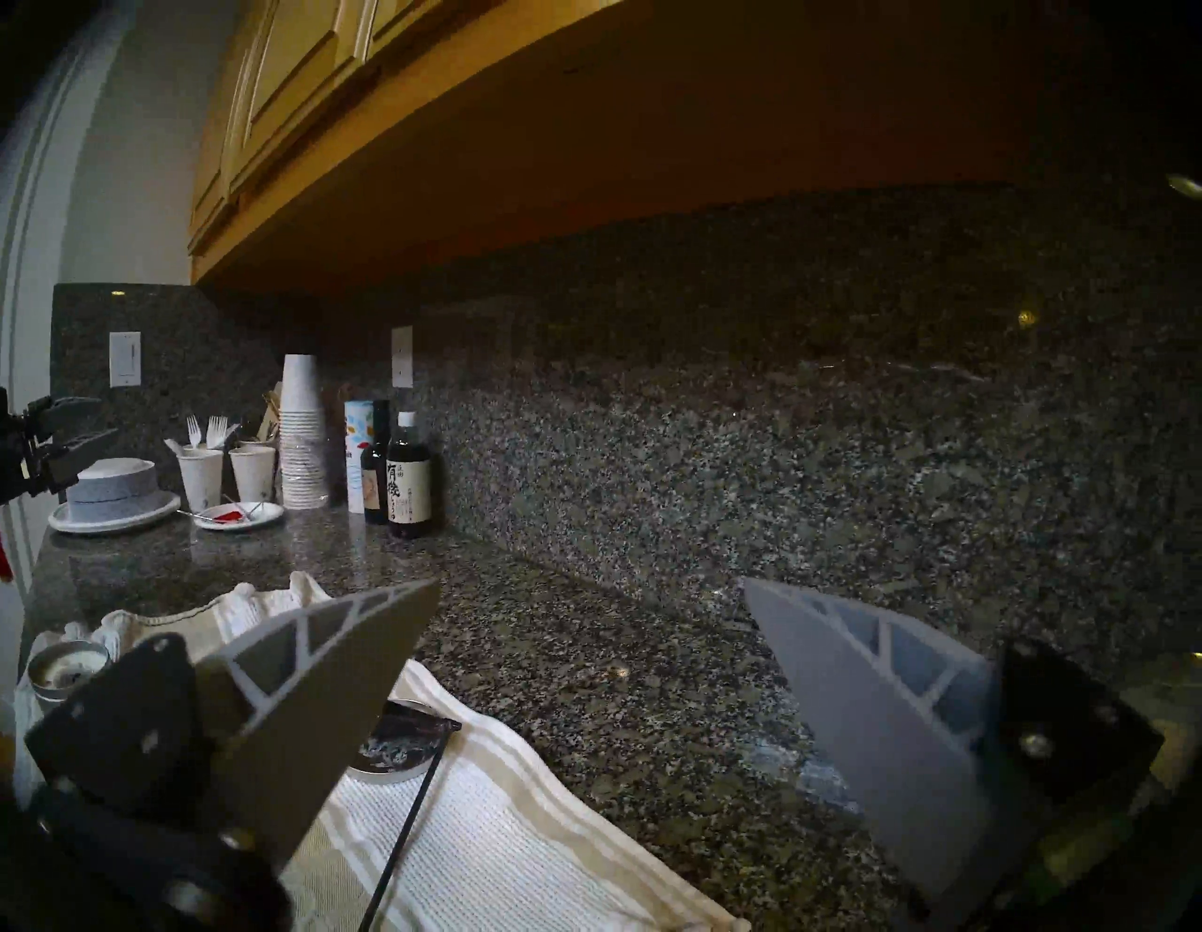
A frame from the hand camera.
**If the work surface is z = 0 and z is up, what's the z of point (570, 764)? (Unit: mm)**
0 mm.

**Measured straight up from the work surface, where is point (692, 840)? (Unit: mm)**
0 mm.

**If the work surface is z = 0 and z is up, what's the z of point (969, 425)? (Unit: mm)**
256 mm.

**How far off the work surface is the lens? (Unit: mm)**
265 mm.

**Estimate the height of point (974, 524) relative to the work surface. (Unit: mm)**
175 mm.

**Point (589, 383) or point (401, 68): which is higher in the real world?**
Point (401, 68).

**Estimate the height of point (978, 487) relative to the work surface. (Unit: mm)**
207 mm.

